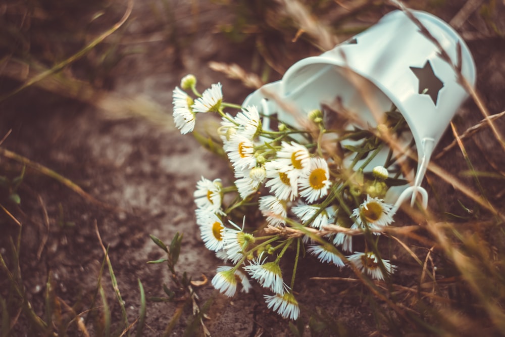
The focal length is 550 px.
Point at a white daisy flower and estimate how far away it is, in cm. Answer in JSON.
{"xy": [183, 111], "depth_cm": 22.4}
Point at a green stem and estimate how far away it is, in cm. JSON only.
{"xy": [295, 265], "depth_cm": 21.4}
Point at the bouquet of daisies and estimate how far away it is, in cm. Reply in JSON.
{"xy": [290, 196], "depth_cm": 21.5}
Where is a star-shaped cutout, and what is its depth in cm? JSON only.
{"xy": [428, 81], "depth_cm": 23.9}
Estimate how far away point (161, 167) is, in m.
0.299
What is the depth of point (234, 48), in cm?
33.5
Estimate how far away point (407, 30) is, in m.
0.247
